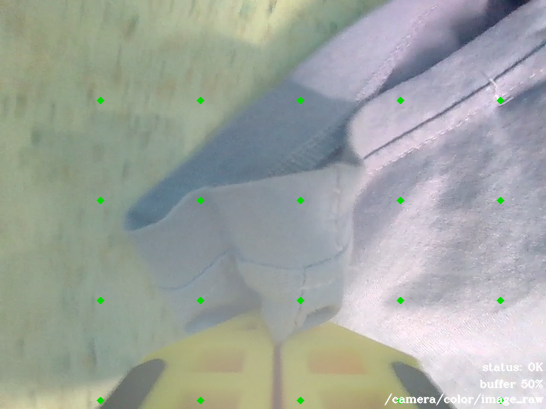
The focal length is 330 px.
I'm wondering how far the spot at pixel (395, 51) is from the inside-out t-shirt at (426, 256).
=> Roughly 66 mm.
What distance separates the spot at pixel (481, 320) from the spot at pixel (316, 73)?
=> Roughly 108 mm.
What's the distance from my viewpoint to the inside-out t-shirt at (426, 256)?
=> Roughly 112 mm.
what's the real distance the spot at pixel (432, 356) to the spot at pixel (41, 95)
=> Roughly 145 mm.
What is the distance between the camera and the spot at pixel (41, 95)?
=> Roughly 71 mm.
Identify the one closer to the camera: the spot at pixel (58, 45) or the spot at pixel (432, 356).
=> The spot at pixel (58, 45).
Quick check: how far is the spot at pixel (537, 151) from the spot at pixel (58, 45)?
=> Roughly 149 mm.
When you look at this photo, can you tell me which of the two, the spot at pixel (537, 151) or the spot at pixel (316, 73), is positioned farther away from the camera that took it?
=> The spot at pixel (537, 151).
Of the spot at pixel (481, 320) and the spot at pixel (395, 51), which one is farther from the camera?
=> The spot at pixel (481, 320).
